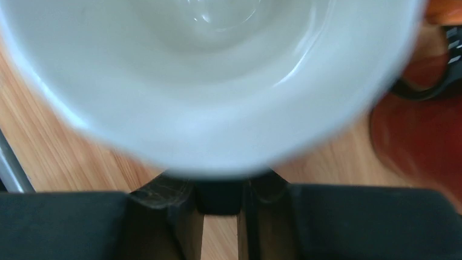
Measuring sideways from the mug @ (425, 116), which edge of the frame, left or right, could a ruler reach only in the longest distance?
Left
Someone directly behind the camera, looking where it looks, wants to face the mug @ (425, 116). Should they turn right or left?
Right
